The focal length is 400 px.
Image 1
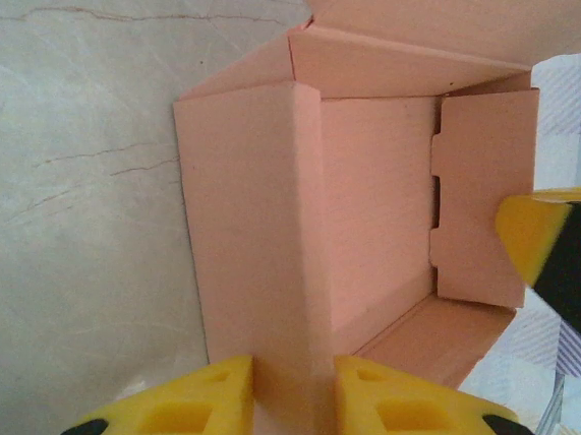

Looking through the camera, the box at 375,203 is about 6.3 inches away.
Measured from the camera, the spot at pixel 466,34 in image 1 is 3.7 inches away.
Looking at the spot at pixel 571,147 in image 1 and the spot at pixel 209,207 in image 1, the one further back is the spot at pixel 571,147 in image 1.
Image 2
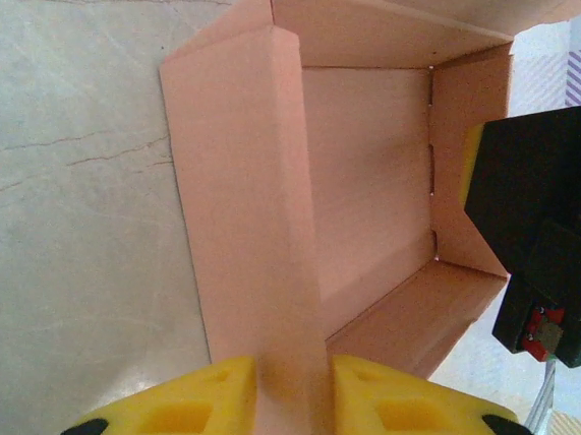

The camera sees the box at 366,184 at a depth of 6.1 inches.
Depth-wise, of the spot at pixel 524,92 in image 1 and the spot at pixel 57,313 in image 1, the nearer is the spot at pixel 57,313 in image 1.
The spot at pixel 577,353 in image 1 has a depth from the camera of 22.4 inches.
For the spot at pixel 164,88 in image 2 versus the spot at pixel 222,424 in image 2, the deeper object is the spot at pixel 164,88 in image 2.
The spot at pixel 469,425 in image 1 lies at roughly 2.3 inches from the camera.
